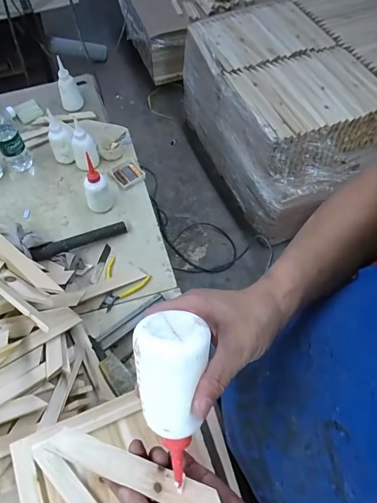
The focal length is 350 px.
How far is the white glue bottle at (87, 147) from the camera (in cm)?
91.5
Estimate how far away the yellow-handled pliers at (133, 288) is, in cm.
77.1
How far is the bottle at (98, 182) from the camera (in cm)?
84.4
